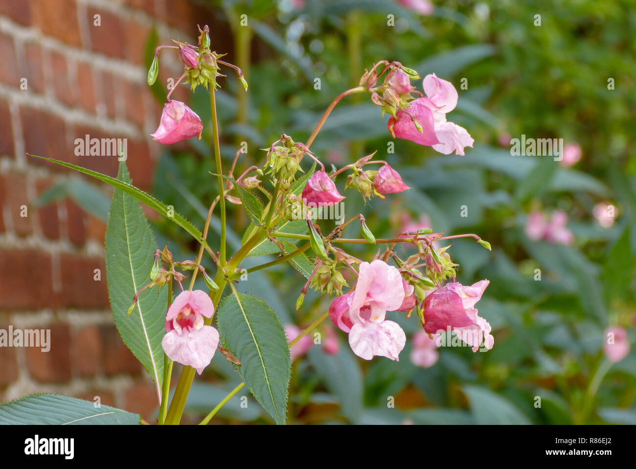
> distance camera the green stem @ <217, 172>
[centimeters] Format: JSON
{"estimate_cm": 40.2}
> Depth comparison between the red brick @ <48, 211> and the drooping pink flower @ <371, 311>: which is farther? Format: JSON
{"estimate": "red brick"}
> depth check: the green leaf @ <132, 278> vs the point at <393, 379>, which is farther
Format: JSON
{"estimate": "point at <393, 379>"}
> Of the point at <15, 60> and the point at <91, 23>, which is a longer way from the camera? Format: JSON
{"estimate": "point at <91, 23>"}
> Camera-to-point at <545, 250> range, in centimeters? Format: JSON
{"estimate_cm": 139.0}
